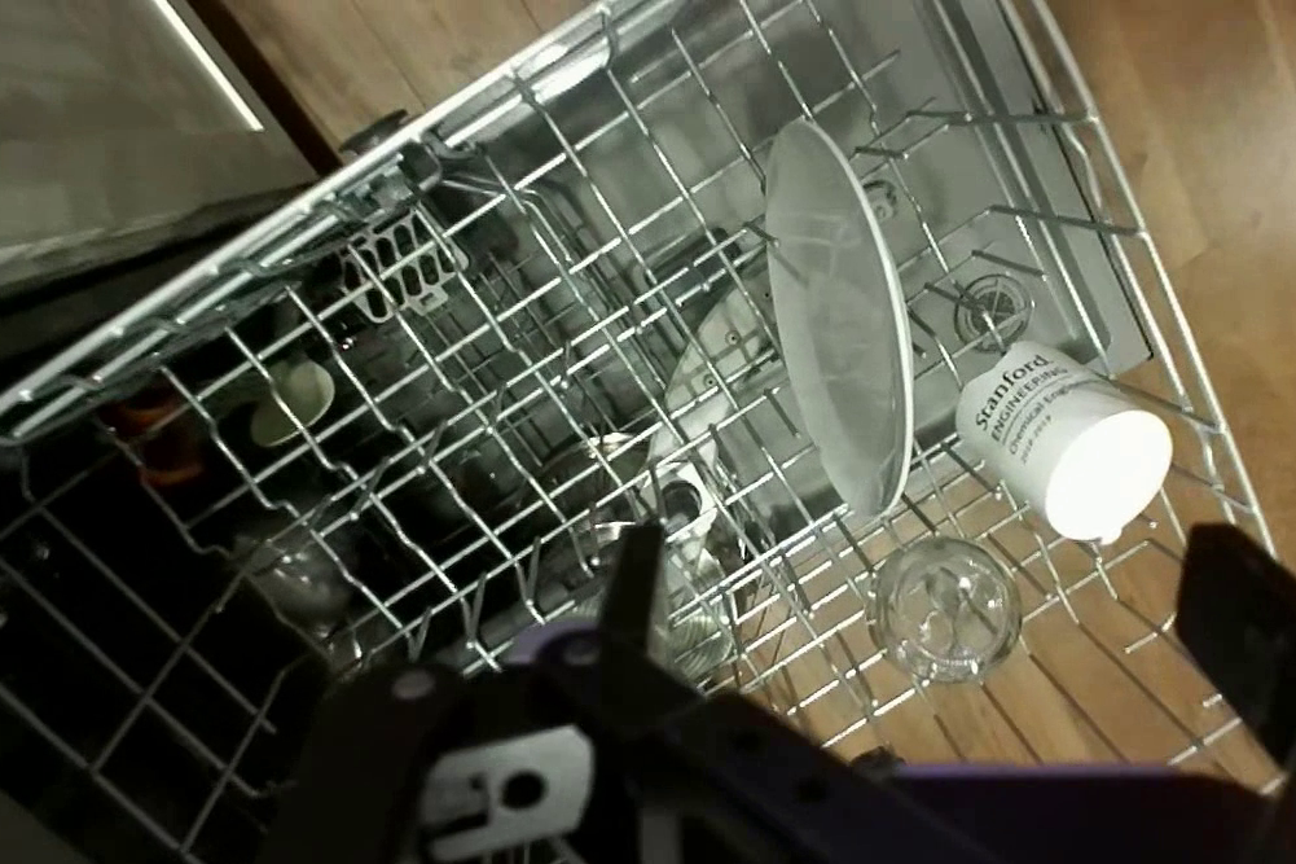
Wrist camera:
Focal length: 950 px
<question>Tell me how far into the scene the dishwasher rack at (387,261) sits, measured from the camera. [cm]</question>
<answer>71.5 cm</answer>
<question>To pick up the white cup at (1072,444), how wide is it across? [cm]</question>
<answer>7.8 cm</answer>
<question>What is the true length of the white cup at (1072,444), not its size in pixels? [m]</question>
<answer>0.114 m</answer>
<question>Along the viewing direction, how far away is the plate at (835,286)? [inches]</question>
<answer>18.5 in</answer>
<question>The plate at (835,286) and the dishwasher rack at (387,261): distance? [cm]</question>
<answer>40.5 cm</answer>
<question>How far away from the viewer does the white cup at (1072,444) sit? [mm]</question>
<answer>497 mm</answer>
